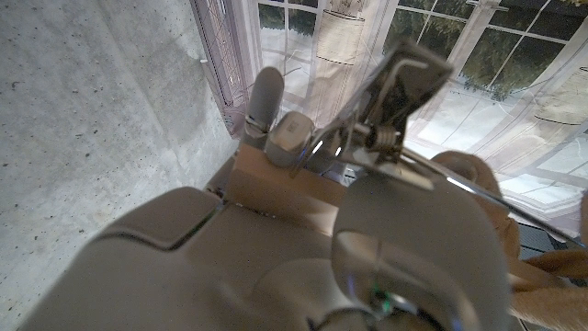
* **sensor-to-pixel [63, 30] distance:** 408 mm.
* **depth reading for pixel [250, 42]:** 655 mm.
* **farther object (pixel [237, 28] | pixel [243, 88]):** Pixel [243, 88].
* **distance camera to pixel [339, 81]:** 631 mm.
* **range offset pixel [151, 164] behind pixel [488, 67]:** 246 mm.
